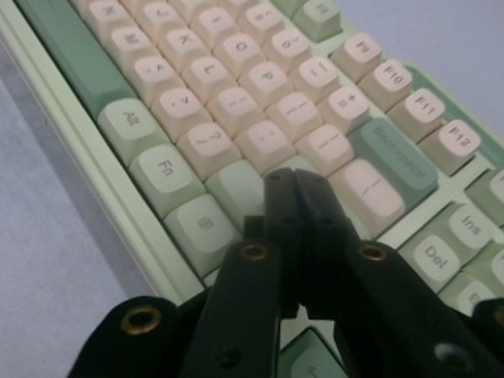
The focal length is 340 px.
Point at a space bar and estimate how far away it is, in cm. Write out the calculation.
Location: (95, 79)
Edge pixels: (56, 61), (94, 36)
Span in the image = √((94 − 56)² + (61 − 36)²) = 45 px
Actual span ≈ 1.8 cm
Distance from the camera = focal length × actual span / span in the image = 340 × 1.8 / 45 = 13.6 cm
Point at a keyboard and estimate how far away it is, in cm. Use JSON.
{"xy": [200, 93], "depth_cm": 13.3}
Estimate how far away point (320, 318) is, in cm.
7.9
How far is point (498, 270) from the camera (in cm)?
11.4
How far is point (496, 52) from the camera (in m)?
0.249
